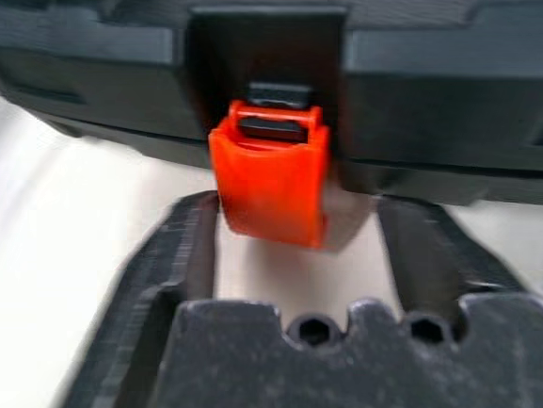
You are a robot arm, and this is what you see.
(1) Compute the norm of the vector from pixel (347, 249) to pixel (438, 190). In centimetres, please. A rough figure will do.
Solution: 3 centimetres
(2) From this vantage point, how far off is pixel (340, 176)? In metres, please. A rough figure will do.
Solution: 0.10 metres
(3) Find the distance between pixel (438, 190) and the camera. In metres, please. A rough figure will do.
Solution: 0.10 metres
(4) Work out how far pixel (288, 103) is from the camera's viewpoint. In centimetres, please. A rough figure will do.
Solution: 9 centimetres
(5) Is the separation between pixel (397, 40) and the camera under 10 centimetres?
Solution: Yes
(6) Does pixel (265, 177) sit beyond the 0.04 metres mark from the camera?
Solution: Yes
